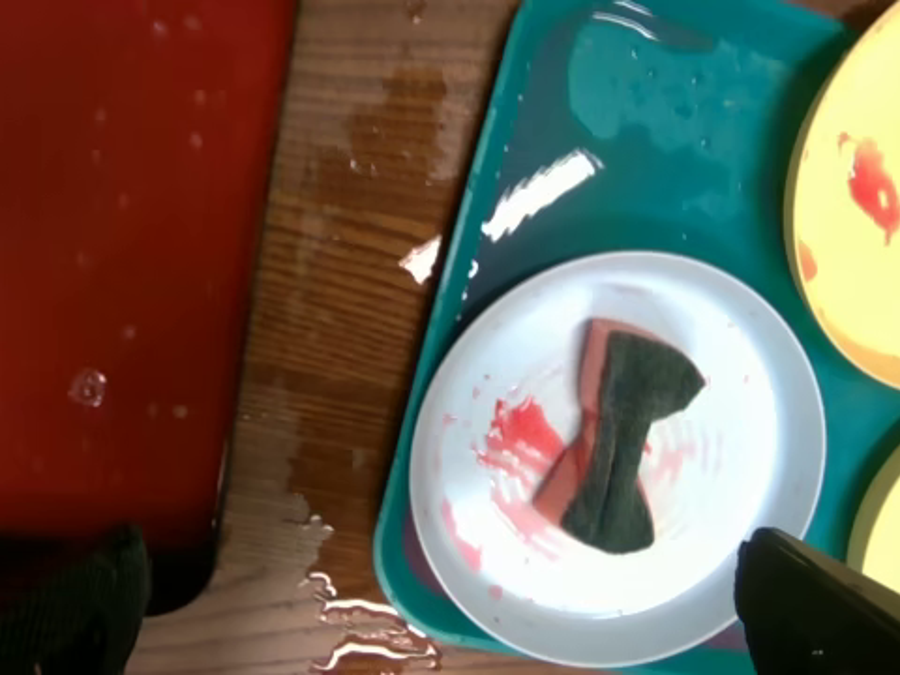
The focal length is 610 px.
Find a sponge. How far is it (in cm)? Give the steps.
Location: (640, 377)
Endpoints: (585, 542), (653, 336)
Apparent size = sqrt((653 - 585)**2 + (542 - 336)**2) = 217 px
Physical size ~ 9.1 cm
Depth = focal length * physical size / apparent size = 610 * 9.1 / 217 = 25.6 cm
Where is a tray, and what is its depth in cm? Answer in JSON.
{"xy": [632, 160], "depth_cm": 26.4}
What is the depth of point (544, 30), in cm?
25.1
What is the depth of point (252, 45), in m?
0.238
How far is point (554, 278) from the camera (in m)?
0.256
